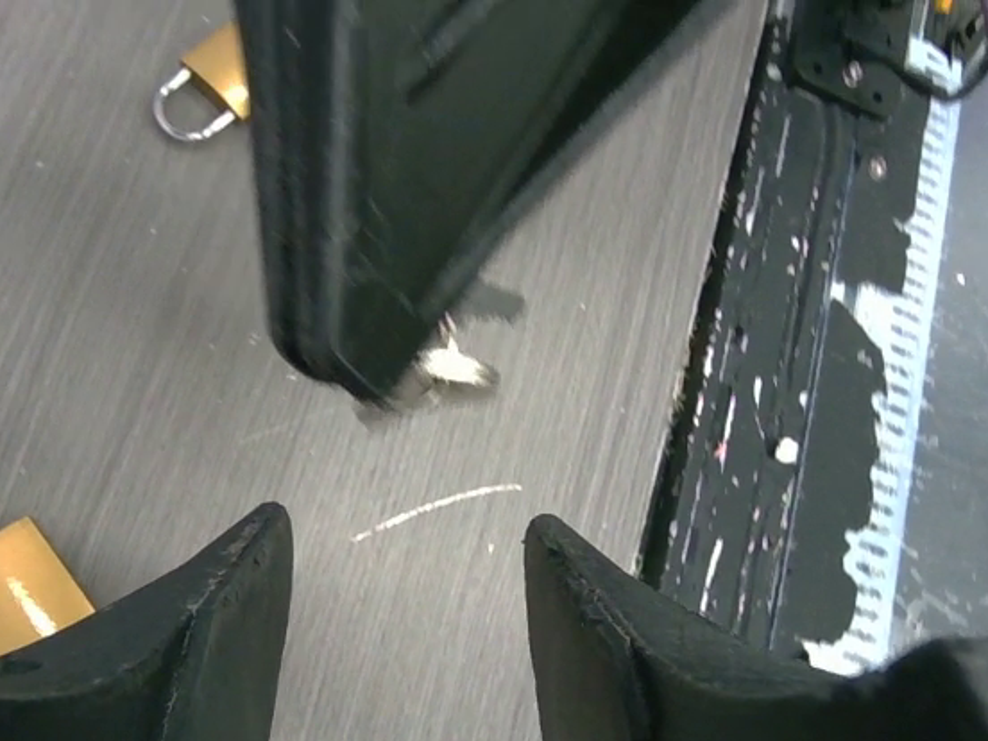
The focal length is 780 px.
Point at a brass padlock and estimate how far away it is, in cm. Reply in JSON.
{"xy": [212, 67], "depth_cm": 33.5}
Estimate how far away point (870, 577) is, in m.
0.380
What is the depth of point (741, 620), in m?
0.362
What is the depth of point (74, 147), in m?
0.326
